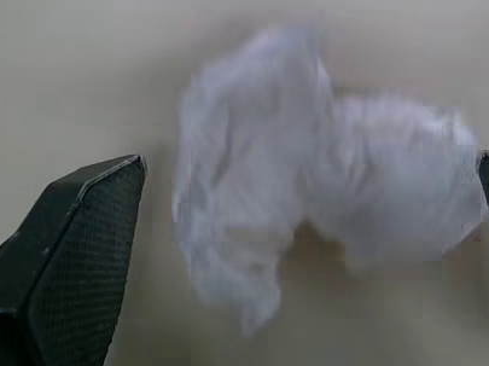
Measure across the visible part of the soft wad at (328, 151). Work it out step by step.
Real span ≈ 5.8 cm
Edges: (173, 216), (438, 107)
Span in pixels = √((438 - 173)² + (216 - 107)²) = 287 px
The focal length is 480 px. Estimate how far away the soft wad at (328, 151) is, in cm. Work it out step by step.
Depth = focal length × real span / span in pixels = 480 × 5.8 / 287 = 9.7 cm
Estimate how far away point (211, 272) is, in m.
0.088
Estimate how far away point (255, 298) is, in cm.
9.2
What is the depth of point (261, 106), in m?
0.096
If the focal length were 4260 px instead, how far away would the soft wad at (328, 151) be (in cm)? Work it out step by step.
Depth = focal length × real span / span in pixels = 4260 × 5.8 / 287 = 86.1 cm
